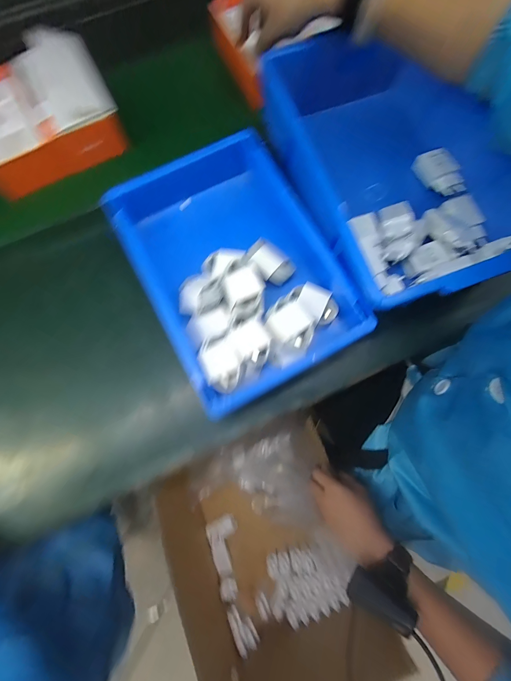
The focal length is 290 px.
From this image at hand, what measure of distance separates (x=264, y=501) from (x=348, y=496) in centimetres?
31.8

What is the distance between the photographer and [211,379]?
0.314 meters

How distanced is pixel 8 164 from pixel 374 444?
68.3cm

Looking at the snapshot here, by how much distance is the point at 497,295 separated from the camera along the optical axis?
1.178 feet

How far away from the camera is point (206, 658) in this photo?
47.3cm

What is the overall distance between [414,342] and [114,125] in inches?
20.51

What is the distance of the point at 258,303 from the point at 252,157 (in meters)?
0.206

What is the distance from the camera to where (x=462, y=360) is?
0.325 meters

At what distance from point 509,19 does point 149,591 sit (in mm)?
1294

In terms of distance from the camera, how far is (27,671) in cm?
24.8

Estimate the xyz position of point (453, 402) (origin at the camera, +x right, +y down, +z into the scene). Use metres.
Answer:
(0.205, 0.065, 0.295)

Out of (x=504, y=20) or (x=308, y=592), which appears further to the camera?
(x=308, y=592)

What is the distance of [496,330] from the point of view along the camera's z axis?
0.974 feet

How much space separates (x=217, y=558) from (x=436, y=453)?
590 millimetres

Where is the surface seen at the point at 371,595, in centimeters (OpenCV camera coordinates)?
(12.9, 28.3, 31.7)

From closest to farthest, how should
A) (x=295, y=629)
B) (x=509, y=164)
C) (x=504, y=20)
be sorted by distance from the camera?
(x=504, y=20)
(x=509, y=164)
(x=295, y=629)

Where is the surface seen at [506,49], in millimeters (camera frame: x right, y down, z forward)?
(237, -275, 269)

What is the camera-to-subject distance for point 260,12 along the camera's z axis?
0.409 meters

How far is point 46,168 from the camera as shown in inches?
16.63

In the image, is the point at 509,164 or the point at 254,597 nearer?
the point at 509,164

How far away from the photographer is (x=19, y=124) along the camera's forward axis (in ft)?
1.355

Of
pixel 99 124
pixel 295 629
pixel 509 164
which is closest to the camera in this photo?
pixel 509 164
